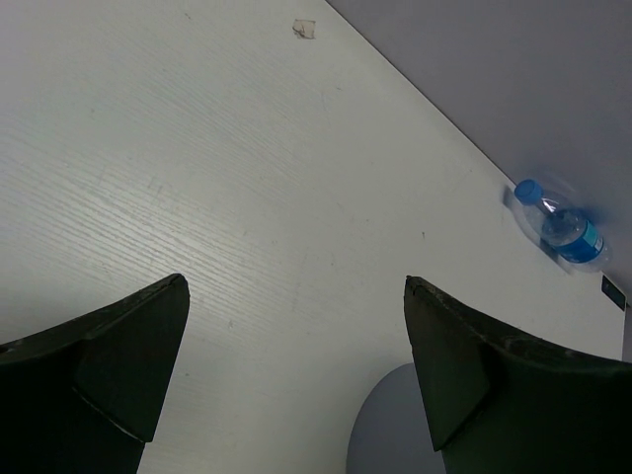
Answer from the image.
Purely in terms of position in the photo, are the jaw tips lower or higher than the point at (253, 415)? Higher
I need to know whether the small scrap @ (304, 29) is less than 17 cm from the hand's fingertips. No
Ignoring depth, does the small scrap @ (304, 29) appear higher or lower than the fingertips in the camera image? Higher
